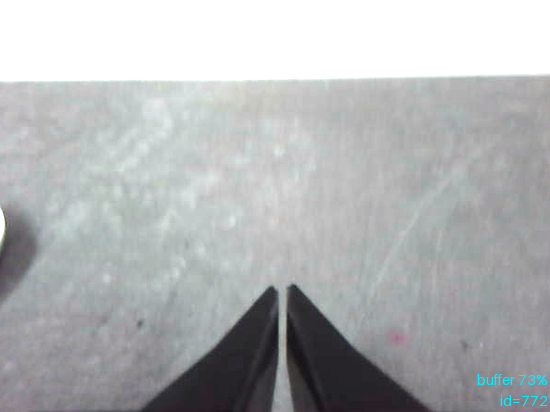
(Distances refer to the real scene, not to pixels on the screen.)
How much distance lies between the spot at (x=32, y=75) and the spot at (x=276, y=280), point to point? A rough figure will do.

Approximately 65 centimeters.

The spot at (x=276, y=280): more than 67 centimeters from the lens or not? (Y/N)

N.

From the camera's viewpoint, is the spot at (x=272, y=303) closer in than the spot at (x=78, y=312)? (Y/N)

Y.

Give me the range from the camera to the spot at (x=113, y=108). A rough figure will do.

Approximately 59 centimeters.

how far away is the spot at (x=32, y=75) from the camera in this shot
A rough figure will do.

Approximately 72 centimeters.

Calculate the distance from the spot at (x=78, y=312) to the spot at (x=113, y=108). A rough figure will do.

Approximately 39 centimeters.

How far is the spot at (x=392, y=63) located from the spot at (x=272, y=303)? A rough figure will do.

Approximately 62 centimeters.

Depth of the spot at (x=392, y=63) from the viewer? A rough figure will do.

Approximately 65 centimeters.

